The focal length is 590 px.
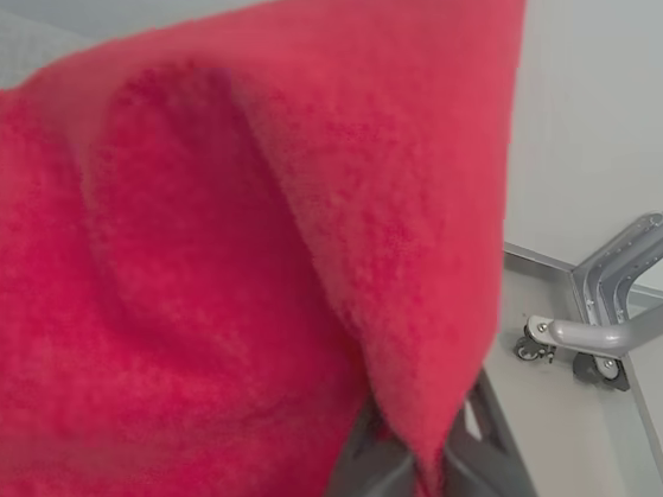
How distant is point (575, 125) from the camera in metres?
0.660

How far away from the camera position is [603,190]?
73.4 cm

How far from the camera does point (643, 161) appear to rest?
0.693 m

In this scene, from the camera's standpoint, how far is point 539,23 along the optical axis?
577 mm

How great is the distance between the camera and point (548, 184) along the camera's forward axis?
2.392ft

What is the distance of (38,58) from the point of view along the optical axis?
33.3 cm

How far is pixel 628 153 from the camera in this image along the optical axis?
2.253 ft
